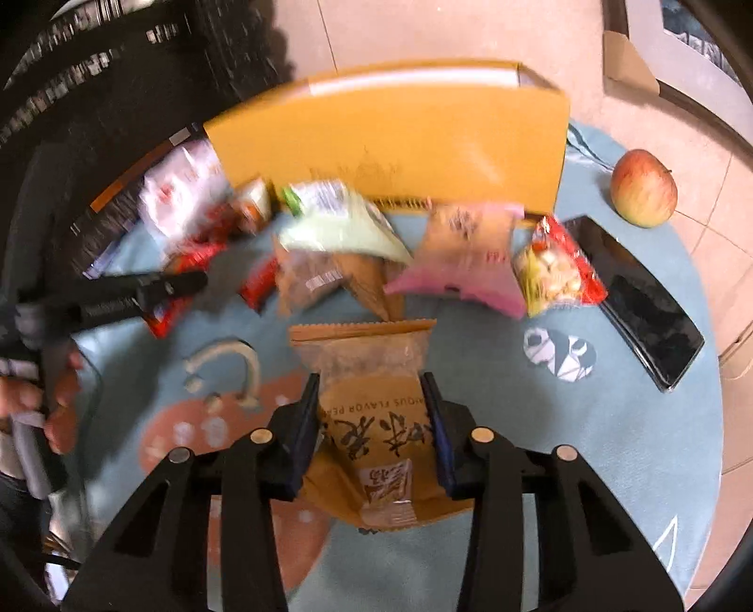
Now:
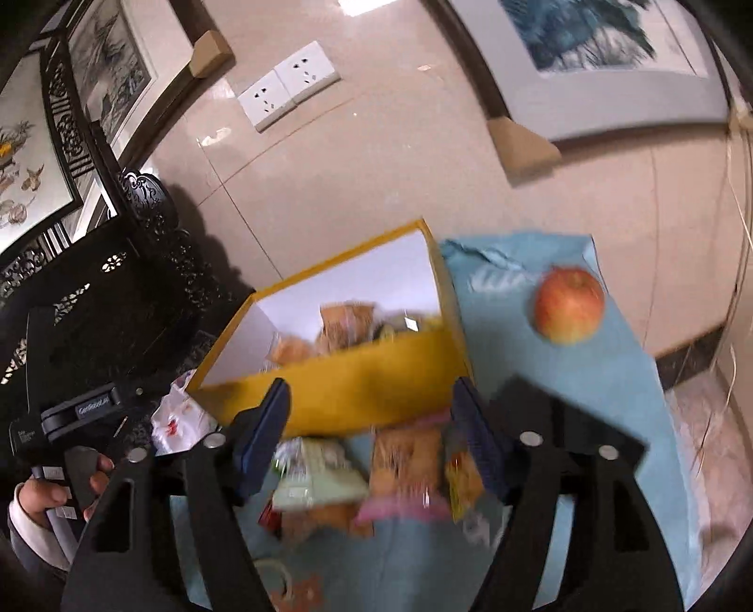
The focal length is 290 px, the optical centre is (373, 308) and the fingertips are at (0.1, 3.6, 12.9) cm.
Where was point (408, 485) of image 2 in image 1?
[476, 253]
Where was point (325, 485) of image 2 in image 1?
[365, 229]
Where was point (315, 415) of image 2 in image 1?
[367, 163]
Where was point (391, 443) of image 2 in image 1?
[456, 210]
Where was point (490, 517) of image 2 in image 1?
[556, 339]
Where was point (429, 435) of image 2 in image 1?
[502, 217]
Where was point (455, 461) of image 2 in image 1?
[533, 249]
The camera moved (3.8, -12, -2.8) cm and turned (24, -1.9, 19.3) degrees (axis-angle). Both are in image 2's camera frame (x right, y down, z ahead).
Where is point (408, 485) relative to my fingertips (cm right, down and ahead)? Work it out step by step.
Match in image 1: (476, 253)
Lens distortion: too large to triangulate
Depth ≈ 19.1 cm
Right of the camera ≈ 2.7 cm
Down from the camera ≈ 13.6 cm
From the fingertips = (right, down, depth) - fingertips = (2.7, 13.6, 19.1) - (0.1, 3.6, 12.9) = (2.6, 10.0, 6.2) cm
Between the fingers? no
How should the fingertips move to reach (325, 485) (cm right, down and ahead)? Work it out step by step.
Match in image 1: (365, 229)
Lens distortion: too large to triangulate
Depth ≈ 21.1 cm
Right of the camera ≈ -4.0 cm
Down from the camera ≈ 15.0 cm
From the fingertips = (right, down, depth) - fingertips = (-4.0, 15.0, 21.1) - (0.1, 3.6, 12.9) = (-4.1, 11.4, 8.2) cm
Between the fingers? no
